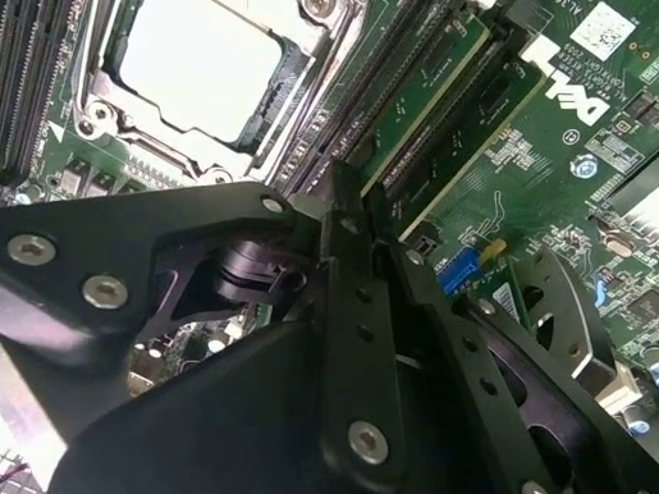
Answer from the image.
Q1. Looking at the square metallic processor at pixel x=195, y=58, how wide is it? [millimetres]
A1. 44 millimetres

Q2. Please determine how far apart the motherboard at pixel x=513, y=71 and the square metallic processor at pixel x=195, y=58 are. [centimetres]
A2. Estimated: 9.2 centimetres.

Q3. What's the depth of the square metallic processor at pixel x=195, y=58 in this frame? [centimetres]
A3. It's about 15.4 centimetres away.

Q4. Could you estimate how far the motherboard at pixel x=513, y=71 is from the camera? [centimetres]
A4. It's 13.5 centimetres away.

